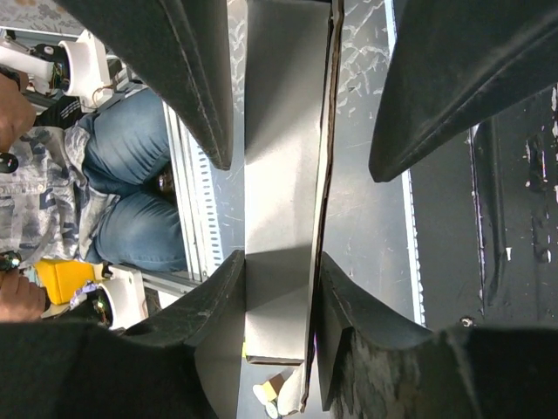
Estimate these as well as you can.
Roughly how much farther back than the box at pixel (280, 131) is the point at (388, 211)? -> 10.9 in.
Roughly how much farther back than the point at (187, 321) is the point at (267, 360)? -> 2.3 in.
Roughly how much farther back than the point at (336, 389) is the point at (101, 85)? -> 28.4 in.
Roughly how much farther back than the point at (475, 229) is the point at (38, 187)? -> 26.3 in.
